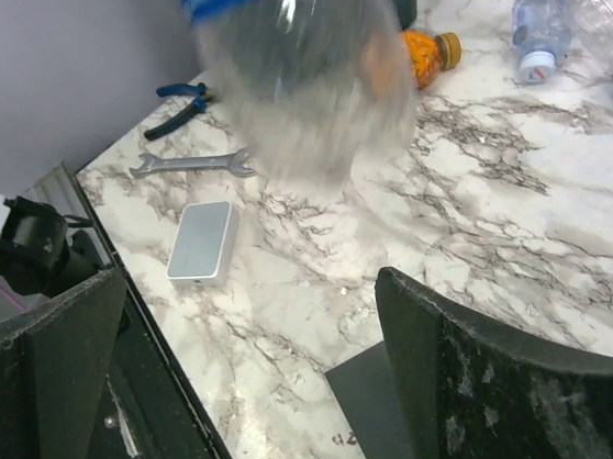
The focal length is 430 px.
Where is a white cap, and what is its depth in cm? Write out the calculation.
Location: (538, 65)
Endpoints: (537, 52), (537, 82)
Apparent size = 82 - 52 = 30 px
Real size: about 3.3 cm
Distance from the camera = focal length * real size / apparent size = 430 * 3.3 / 30 = 47.3 cm
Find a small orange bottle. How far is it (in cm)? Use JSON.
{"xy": [433, 54], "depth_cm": 49.9}
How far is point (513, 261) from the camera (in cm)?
37.8
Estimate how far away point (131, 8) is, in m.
0.664
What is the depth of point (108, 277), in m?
0.137
